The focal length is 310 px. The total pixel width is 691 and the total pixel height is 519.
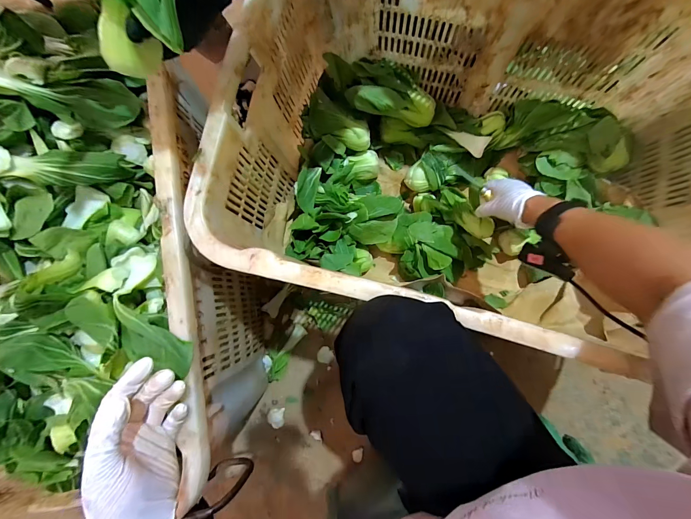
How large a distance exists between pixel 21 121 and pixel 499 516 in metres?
0.620

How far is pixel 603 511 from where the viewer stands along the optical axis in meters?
0.196

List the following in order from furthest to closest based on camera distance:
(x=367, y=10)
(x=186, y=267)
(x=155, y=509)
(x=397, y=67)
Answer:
(x=397, y=67)
(x=367, y=10)
(x=186, y=267)
(x=155, y=509)

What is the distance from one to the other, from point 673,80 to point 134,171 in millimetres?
782

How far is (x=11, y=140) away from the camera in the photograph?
1.264 ft

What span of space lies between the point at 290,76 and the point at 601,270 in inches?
20.31

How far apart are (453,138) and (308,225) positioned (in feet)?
1.125

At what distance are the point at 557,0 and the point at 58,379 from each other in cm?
81.6

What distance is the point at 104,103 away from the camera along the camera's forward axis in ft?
1.277

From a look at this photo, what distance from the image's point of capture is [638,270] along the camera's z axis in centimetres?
29.3

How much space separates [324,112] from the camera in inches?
24.05

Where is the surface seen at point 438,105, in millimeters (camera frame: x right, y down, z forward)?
(190, -314, 637)

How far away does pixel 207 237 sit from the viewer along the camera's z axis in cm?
35.5

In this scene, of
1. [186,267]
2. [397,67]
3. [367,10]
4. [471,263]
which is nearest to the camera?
[186,267]

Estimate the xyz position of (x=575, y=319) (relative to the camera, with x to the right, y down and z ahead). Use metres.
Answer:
(0.410, 0.107, 0.556)

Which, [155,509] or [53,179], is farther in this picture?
[53,179]

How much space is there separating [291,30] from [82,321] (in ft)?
1.605

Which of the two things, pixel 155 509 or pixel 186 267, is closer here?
pixel 155 509

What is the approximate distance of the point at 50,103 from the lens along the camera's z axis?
14.69 inches

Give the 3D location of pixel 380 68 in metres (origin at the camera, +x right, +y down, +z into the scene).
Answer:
(0.063, -0.342, 0.558)

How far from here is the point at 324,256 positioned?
21.62 inches

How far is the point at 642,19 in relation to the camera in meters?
0.393

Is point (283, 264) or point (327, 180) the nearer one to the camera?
point (283, 264)
